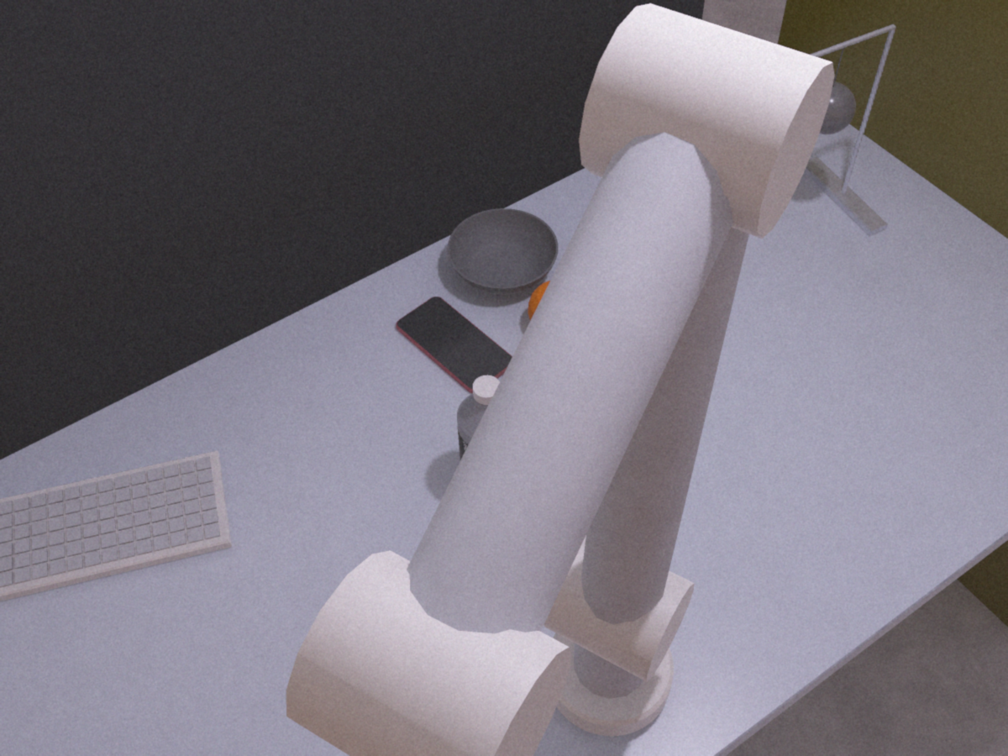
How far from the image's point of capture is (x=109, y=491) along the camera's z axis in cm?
131.9

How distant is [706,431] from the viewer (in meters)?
1.377

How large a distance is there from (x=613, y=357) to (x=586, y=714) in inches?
25.82

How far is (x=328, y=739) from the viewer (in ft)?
1.816

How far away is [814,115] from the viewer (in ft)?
2.026

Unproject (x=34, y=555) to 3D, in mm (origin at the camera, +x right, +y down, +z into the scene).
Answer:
(-526, 199, 1265)

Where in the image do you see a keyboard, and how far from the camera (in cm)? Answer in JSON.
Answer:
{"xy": [112, 524], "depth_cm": 128.8}

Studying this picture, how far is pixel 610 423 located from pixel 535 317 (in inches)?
2.80

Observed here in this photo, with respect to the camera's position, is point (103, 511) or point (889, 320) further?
point (889, 320)

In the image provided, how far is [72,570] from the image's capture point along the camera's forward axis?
125.6cm

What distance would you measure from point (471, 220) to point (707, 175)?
97.4 centimetres

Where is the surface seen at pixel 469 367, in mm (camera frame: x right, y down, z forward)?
(-44, -13, 1432)

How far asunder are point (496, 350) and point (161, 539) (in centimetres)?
46.8

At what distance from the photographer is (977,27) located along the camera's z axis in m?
1.448

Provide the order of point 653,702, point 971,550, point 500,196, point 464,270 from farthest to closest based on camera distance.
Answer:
point 500,196 > point 464,270 > point 971,550 > point 653,702

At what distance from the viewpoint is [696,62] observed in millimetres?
590

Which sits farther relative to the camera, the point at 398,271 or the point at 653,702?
the point at 398,271

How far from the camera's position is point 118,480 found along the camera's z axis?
1325 mm
